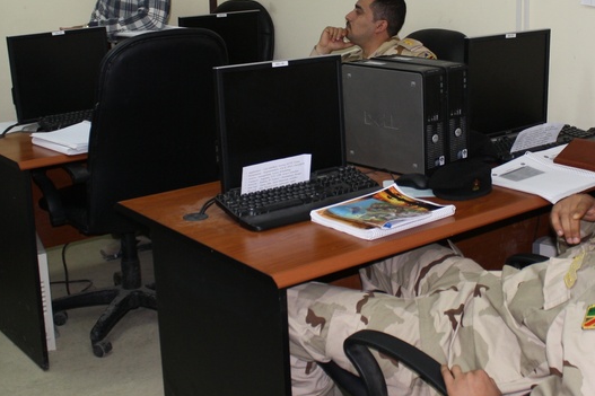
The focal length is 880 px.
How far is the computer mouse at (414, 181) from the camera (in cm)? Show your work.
Edge pixels: (395, 180), (429, 186)
True span ≈ 9.9 cm
Apparent span = √((429 − 395)² + (186 − 180)²) = 35 px
Distance from the camera = focal length × true span ÷ apparent span = 880 × 9.9 ÷ 35 = 248.9 cm
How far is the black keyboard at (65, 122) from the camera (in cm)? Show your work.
Edge pixels: (37, 125), (91, 116)
True span ≈ 20.8 cm
Apparent span = √((91 − 37)² + (125 − 116)²) = 55 px
Distance from the camera = focal length × true span ÷ apparent span = 880 × 20.8 ÷ 55 = 332.8 cm
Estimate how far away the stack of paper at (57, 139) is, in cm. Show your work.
Edge pixels: (31, 141), (91, 126)
True span ≈ 21.7 cm
Apparent span = √((91 − 31)² + (141 − 126)²) = 62 px
Distance from the camera = focal length × true span ÷ apparent span = 880 × 21.7 ÷ 62 = 308.0 cm
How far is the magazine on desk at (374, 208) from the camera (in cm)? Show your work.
Edge pixels: (310, 217), (455, 208)
True span ≈ 37.0 cm
Apparent span = √((455 − 310)² + (217 − 208)²) = 145 px
Distance from the camera = focal length × true span ÷ apparent span = 880 × 37.0 ÷ 145 = 224.6 cm
